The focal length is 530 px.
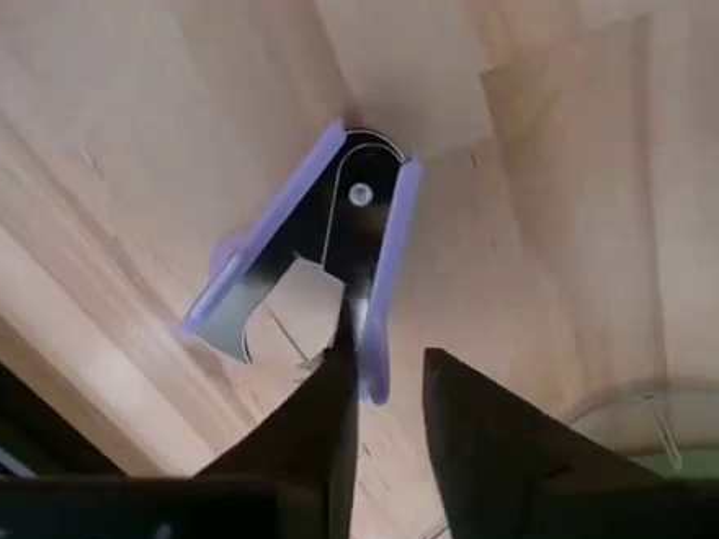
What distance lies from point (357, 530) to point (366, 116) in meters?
0.16

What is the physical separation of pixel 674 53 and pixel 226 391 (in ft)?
0.43

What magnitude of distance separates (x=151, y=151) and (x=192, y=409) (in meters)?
0.09

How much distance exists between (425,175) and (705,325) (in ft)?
0.24

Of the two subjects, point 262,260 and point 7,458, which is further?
point 7,458

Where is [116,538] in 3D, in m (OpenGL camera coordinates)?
(-0.017, -0.019, -0.035)

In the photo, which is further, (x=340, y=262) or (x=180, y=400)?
(x=180, y=400)

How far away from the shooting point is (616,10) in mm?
84

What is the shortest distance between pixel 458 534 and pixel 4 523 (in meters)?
0.07

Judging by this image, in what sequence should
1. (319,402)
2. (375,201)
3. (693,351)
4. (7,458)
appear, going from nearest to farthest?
(319,402) < (375,201) < (693,351) < (7,458)

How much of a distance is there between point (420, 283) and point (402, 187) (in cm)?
2.7

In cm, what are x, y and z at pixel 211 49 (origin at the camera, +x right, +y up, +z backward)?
(-2.6, 3.9, -9.4)

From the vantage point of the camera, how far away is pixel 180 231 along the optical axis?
0.12 meters

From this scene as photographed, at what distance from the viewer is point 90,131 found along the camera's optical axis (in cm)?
10.6

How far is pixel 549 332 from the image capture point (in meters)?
0.13

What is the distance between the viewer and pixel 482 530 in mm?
73

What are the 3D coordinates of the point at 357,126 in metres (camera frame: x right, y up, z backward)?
(-0.001, 0.027, -0.100)

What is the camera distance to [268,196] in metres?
0.11

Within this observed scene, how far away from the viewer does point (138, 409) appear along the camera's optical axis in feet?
0.54

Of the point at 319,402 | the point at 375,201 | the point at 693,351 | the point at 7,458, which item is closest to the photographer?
the point at 319,402

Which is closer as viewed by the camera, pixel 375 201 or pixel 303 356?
pixel 375 201

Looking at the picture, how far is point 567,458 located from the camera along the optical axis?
6.3cm

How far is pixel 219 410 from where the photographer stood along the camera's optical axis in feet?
0.52
